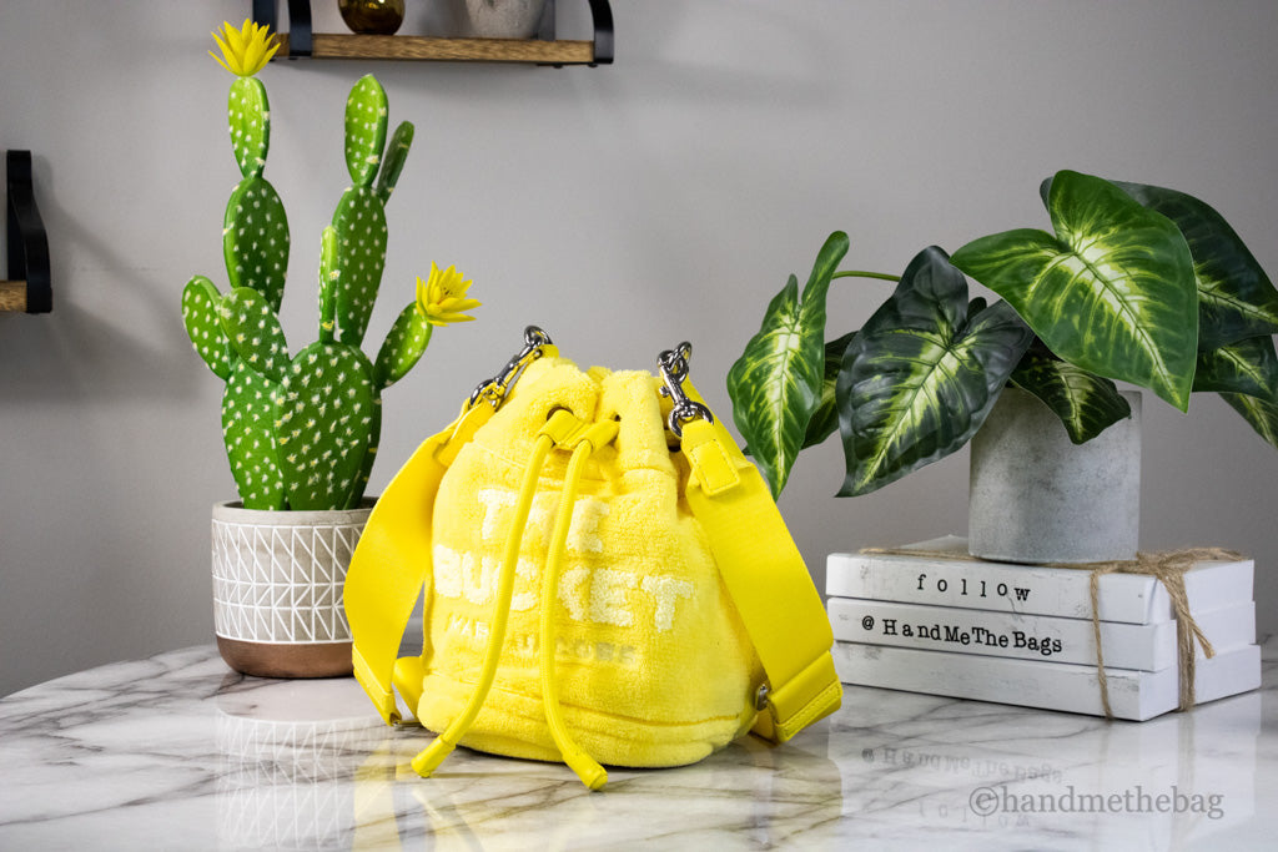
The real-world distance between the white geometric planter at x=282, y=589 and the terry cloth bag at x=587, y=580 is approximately 286 mm.
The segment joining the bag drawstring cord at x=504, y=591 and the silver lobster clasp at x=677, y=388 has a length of 158 mm.
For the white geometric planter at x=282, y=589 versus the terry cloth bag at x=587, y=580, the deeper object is the white geometric planter.
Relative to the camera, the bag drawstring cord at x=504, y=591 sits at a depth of 976 mm.
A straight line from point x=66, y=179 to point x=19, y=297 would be 150 mm long.
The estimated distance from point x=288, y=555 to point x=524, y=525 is 260 mm.
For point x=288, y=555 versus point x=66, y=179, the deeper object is point x=66, y=179.
